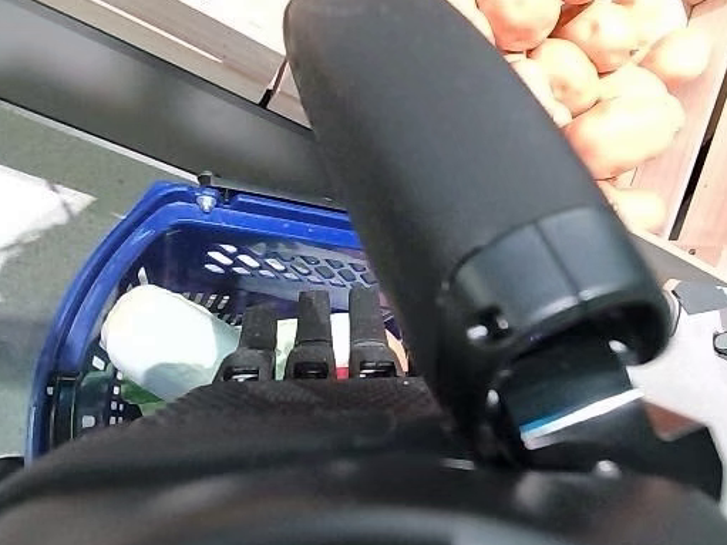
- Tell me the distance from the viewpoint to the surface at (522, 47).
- 0.380 m
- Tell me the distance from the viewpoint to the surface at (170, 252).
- 0.372 m
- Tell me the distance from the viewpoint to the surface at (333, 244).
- 0.409 m
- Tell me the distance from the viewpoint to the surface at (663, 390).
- 1.021 m
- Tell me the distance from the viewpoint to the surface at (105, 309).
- 0.310 m
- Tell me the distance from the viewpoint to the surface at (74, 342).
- 0.288 m
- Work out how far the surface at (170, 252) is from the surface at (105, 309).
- 0.078 m
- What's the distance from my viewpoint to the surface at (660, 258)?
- 0.390 m
